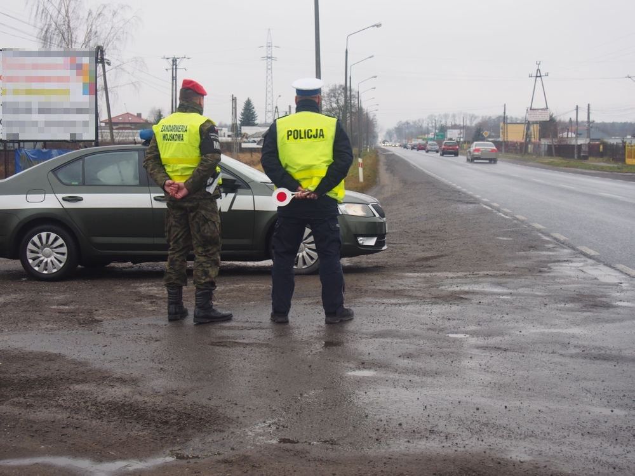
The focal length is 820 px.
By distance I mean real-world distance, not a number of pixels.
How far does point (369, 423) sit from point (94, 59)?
1097 inches

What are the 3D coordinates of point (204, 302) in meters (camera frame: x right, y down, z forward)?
(-0.86, 0.49, 6.30)

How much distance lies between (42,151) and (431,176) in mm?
16050

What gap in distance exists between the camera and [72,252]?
8734mm

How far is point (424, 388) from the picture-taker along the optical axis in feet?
14.8

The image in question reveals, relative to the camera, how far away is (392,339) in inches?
223

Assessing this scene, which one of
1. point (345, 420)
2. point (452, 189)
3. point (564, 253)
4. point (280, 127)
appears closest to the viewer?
point (345, 420)

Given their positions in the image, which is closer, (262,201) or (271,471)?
(271,471)

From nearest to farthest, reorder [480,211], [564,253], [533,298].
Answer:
1. [533,298]
2. [564,253]
3. [480,211]

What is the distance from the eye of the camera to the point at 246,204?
28.8 ft

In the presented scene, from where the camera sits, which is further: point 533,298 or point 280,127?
point 533,298

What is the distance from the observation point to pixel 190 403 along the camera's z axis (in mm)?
4254

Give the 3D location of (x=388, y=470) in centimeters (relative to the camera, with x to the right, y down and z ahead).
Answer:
(29, 95, 334)

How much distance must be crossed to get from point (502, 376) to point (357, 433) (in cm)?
132

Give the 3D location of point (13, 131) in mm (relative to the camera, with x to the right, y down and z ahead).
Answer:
(-10309, -3630, 27875)

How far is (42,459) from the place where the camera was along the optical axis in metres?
3.51

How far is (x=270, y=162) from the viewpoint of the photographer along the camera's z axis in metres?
6.22

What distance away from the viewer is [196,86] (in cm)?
654

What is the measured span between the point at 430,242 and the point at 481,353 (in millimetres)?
7113

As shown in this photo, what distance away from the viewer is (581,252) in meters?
11.0

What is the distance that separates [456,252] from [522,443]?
24.6 feet

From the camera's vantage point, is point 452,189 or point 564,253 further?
point 452,189

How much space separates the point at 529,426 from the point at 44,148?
36523 mm
